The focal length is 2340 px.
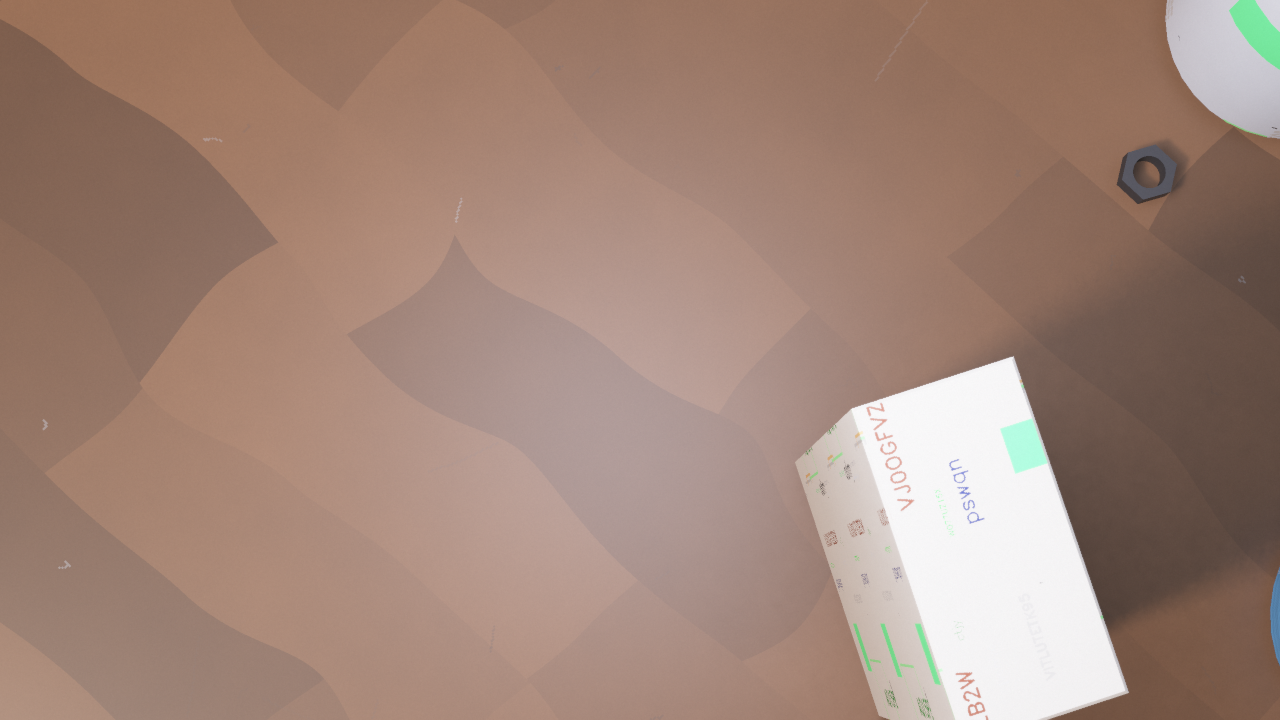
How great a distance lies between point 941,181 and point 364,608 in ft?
0.756

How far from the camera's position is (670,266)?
756 mm

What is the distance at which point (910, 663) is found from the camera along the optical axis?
1.995ft

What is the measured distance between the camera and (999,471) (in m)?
0.559

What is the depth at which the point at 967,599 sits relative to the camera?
0.556 metres

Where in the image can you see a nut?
(1159, 162)

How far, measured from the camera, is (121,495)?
74.6cm

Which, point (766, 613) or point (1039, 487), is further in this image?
point (766, 613)

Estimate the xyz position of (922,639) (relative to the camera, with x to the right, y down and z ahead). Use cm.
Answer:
(6.8, 6.8, 56.7)

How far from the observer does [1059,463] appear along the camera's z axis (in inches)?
29.50

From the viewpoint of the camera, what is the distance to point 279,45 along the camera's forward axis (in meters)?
0.763

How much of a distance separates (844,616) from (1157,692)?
4.00 inches

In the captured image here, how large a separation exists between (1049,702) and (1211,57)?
0.841ft

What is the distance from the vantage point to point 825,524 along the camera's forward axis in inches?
28.11

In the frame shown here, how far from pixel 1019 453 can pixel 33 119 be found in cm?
36.4

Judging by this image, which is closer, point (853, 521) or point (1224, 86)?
point (853, 521)

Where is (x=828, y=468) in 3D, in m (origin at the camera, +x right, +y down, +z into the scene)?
(0.053, 0.030, 0.655)
